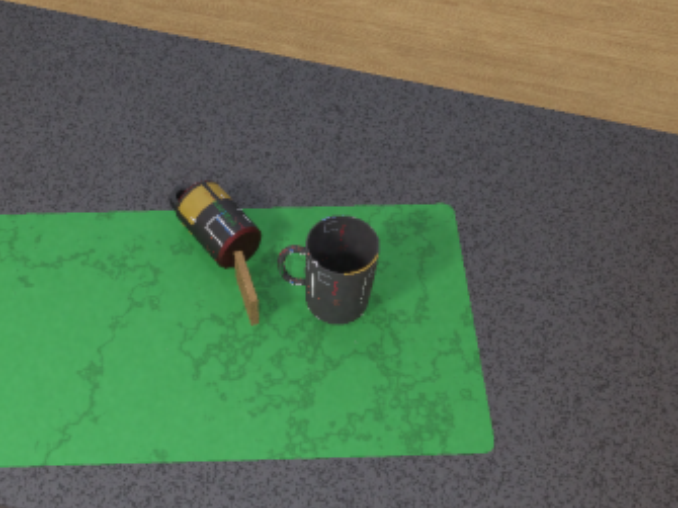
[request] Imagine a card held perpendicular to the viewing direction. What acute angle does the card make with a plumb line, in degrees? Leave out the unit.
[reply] 54
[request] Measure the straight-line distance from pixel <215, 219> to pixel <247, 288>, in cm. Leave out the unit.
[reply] 11.2
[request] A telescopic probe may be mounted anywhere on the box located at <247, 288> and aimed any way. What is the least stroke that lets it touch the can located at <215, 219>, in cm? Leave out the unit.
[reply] 1.0
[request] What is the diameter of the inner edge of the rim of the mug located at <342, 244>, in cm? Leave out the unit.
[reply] 8.8
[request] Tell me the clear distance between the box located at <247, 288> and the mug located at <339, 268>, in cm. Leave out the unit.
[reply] 3.8
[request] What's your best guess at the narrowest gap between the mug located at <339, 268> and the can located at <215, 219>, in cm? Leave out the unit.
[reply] 6.1
